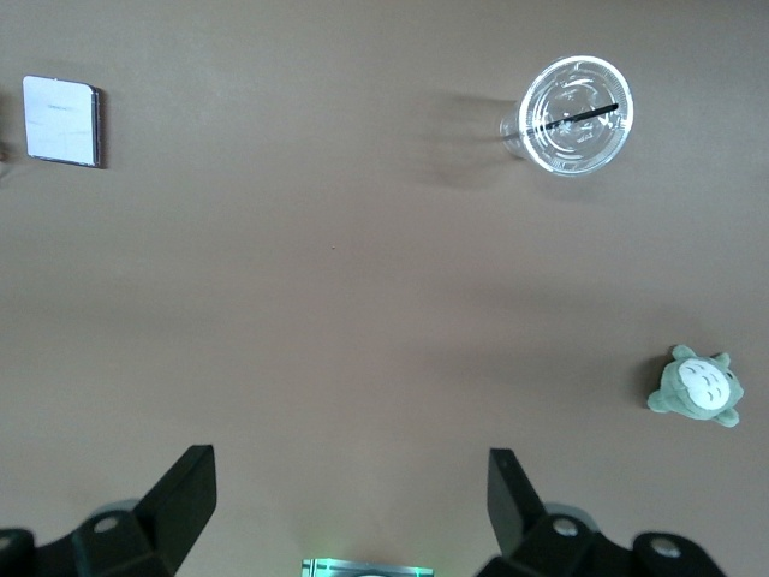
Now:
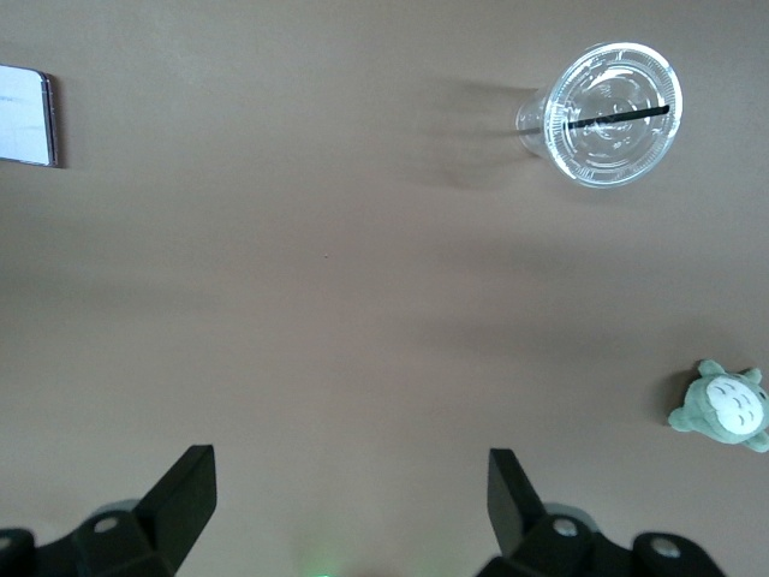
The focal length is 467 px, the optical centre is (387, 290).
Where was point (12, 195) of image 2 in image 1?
[58, 192]
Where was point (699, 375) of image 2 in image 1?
[673, 359]
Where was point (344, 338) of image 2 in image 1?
[348, 323]
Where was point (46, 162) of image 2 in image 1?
[90, 163]
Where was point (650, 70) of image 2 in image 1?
[603, 77]
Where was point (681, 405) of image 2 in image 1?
[658, 388]
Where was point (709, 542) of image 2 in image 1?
[692, 525]
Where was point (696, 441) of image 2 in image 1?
[674, 424]
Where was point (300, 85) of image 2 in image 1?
[313, 97]
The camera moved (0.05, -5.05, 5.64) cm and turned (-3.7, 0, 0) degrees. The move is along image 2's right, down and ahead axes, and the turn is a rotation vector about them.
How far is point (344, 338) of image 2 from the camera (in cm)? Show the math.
Match in image 1: (348, 323)
Lens distortion: small
With the camera's turn undone = (348, 323) rotated by (3.7, 0, 0) degrees = (348, 293)
Disparity in y = 293 - 338 = -45 px
Pixels from centre = 293 - 290 = 3 px
Depth = (focal length × move down - pixels from centre × move ahead) / disparity = (467 × (-5.05) - 3 × 5.64) / (-45) = (-2358.35 - 16.92) / (-45) = -2375.27 / (-45) = 52.8 cm
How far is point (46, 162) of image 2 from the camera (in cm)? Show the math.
Match in image 1: (90, 163)
Lens distortion: small
With the camera's turn undone = (90, 163) rotated by (3.7, 0, 0) degrees = (84, 130)
Disparity in x = 84 - 46 = 38 px
Pixels from centre = 84 - 387 = -303 px
Depth = (focal length × move right - pixels from centre × move ahead) / disparity = (467 × 0.05 - (-303) × 5.64) / 38 = (23.35 - (-1708.92)) / 38 = 1732.27 / 38 = 45.6 cm
